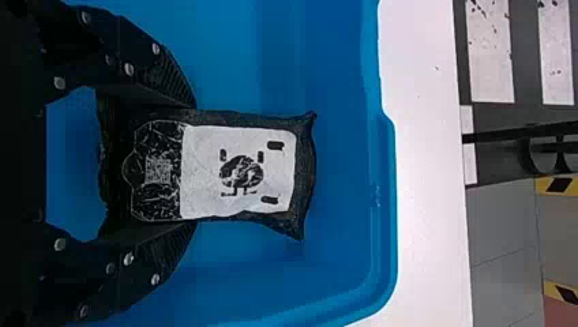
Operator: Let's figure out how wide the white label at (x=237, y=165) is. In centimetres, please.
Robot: That'd be about 7.1 cm.
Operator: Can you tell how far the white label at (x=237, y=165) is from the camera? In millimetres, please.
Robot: Somewhere near 181 mm.
